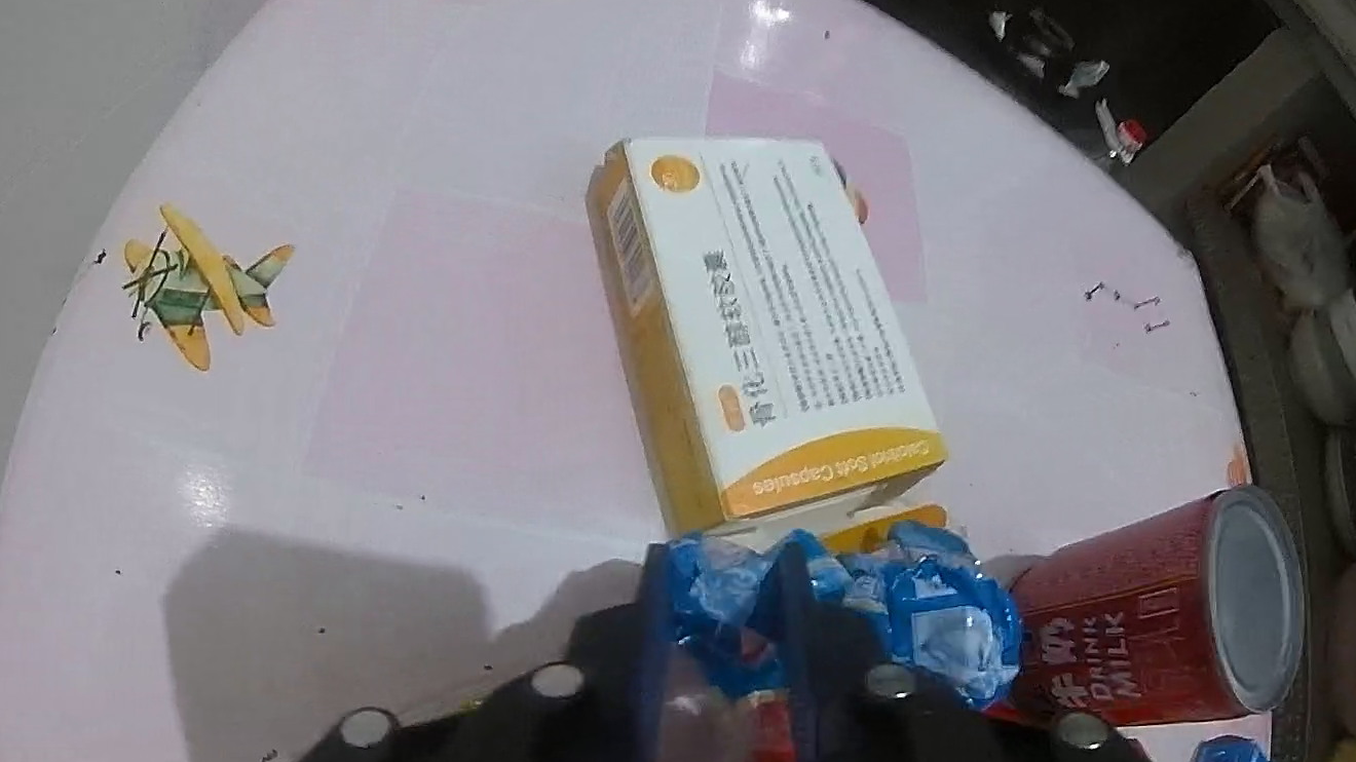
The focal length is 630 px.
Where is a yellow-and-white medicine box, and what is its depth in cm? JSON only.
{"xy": [765, 332], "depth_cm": 16.6}
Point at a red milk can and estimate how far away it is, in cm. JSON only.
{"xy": [1166, 609], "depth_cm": 12.4}
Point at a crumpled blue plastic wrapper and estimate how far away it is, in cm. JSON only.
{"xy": [930, 619], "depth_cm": 12.4}
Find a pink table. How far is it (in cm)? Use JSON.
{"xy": [365, 373], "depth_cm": 15.5}
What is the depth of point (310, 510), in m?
0.14
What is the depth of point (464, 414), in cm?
16.2
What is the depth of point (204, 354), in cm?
13.7
